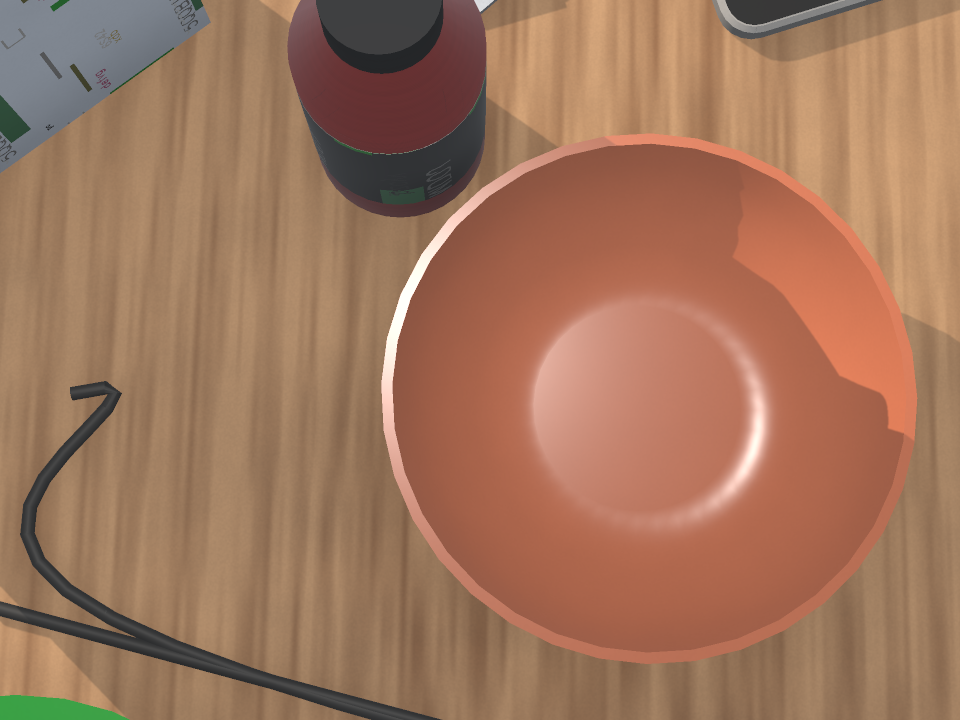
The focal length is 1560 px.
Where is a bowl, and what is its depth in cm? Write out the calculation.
Location: (649, 398)
Edges: (409, 278), (889, 518)
Size in the image = √((889 - 409)² + (518 - 278)²) = 537 px
Real size ≈ 14.6 cm
Distance from the camera = focal length · real size / size in the image = 1560 · 14.6 / 537 = 42.4 cm
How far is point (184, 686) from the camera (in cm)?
44.7
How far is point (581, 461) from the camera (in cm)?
45.4
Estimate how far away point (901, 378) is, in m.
0.43
